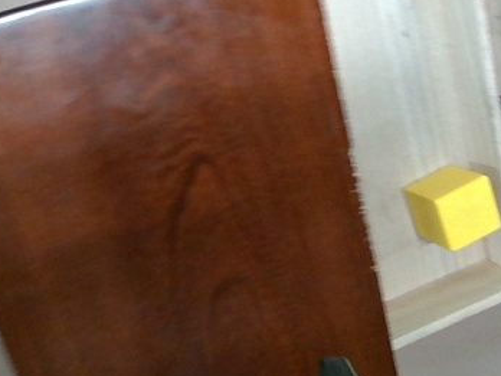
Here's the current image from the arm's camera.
Operator: i wonder if the block at pixel (452, 203) is wider than 10 centimetres
Format: JSON
Robot: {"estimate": false}
